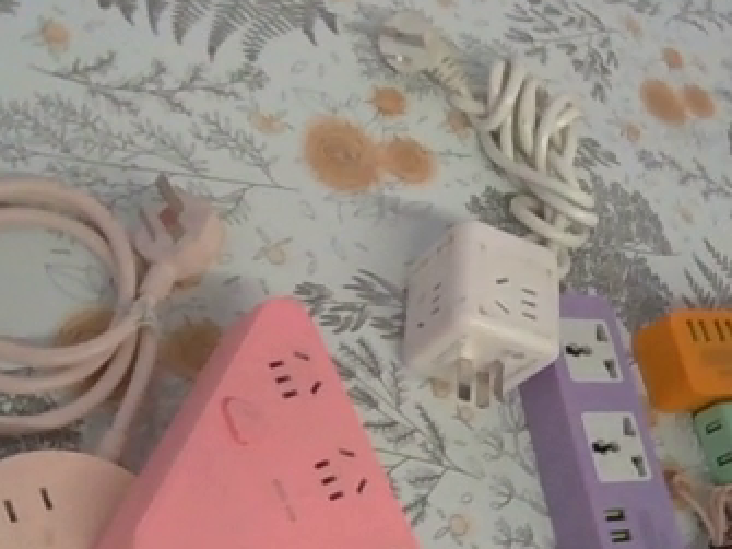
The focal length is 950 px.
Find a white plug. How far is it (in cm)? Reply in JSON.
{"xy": [481, 278], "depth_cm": 42.3}
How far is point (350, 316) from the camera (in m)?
0.45
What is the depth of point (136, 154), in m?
0.44
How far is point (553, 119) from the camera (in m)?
0.53
